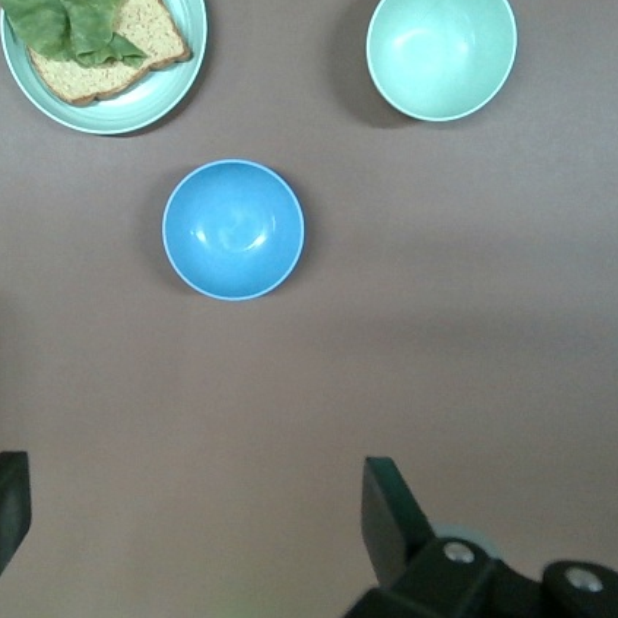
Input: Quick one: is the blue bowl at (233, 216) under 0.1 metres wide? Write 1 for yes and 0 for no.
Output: 0
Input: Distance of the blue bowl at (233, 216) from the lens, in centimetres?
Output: 58.1 centimetres
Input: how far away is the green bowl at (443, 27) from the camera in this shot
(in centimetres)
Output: 54.4 centimetres
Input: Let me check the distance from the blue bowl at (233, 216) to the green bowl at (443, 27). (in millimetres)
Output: 274 millimetres
